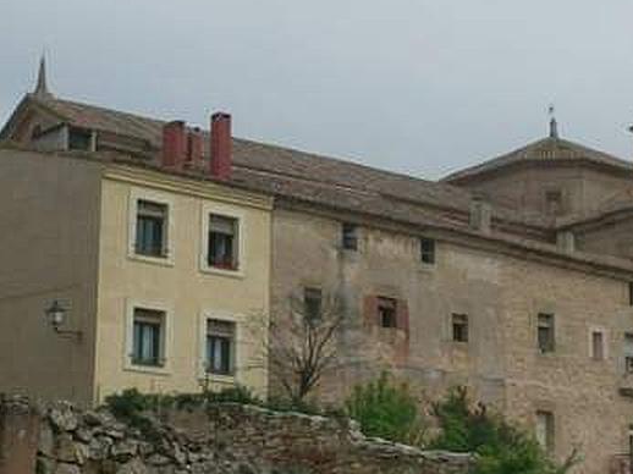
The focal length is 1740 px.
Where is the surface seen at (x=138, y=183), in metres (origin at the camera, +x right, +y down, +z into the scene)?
(-3.95, -1.18, 38.90)

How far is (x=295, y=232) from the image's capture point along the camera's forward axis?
41757 mm

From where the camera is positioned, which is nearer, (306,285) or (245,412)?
(245,412)

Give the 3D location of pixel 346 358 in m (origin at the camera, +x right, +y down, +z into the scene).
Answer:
(0.73, 2.96, 42.35)

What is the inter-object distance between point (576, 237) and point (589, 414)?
858cm

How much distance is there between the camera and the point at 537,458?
3412 cm

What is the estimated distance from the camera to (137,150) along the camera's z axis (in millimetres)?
43839

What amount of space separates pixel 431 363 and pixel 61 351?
1068 centimetres

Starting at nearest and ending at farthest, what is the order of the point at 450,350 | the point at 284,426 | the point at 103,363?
the point at 284,426
the point at 103,363
the point at 450,350

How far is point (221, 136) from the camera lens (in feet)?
140

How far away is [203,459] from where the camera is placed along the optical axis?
11.3 m

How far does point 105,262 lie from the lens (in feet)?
125

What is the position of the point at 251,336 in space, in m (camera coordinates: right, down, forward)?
(-1.51, 2.29, 40.17)

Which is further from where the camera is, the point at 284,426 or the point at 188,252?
the point at 188,252

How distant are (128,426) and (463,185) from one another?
49.3 m

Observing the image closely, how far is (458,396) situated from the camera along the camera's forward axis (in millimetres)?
44028

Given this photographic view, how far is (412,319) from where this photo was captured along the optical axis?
1733 inches

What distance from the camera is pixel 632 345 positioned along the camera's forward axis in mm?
49778

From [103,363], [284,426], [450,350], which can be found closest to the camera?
[284,426]

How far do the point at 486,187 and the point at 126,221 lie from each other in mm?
23187

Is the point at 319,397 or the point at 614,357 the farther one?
the point at 614,357

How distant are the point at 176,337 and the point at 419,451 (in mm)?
18942

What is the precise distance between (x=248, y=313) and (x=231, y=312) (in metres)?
0.47
